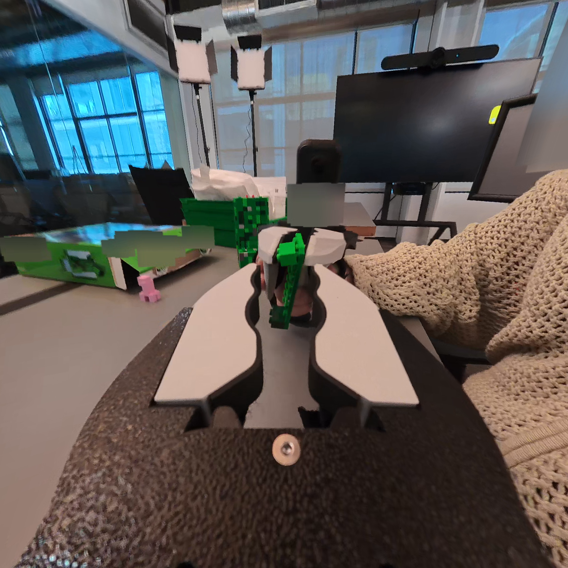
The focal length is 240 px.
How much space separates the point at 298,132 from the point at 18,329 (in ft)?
13.98

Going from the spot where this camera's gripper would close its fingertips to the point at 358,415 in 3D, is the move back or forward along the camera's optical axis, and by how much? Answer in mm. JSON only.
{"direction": "back", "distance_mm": 85}

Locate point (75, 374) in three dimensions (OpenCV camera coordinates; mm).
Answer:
(-200, 87, 228)

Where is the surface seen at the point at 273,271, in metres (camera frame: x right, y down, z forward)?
(-0.008, -0.010, 0.192)

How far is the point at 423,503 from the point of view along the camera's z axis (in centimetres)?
4.3

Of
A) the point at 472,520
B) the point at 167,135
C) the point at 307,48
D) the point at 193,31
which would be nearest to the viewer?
the point at 472,520

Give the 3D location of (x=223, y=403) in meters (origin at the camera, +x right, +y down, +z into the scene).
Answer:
(-0.017, 0.033, 0.065)

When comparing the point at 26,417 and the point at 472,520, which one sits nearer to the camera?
the point at 472,520

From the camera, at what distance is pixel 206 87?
3731 millimetres

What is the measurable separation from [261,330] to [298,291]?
0.09 meters

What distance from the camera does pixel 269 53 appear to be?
1.72 meters

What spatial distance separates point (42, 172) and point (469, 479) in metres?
5.85

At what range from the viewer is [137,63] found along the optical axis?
9.891 ft

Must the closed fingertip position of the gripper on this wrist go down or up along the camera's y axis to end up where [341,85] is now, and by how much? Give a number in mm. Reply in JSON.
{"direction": "up", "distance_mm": 1909}

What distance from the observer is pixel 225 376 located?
0.07 m

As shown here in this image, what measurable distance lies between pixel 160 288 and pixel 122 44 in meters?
3.92

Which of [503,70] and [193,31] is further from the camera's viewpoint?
[503,70]

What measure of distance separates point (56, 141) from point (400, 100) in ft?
17.51

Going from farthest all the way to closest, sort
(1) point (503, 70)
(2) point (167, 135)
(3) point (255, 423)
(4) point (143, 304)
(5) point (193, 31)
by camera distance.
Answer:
(2) point (167, 135)
(1) point (503, 70)
(5) point (193, 31)
(4) point (143, 304)
(3) point (255, 423)

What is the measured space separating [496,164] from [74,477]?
46.04 inches

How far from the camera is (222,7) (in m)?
3.03

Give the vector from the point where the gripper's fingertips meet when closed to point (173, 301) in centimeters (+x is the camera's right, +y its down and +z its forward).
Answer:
(-17.3, 3.6, 22.8)

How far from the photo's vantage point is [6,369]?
23.7cm

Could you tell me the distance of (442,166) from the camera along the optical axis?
7.861 feet

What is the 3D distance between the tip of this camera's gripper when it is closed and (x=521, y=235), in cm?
30.4

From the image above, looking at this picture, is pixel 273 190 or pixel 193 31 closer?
pixel 273 190

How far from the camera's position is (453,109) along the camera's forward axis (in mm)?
2218
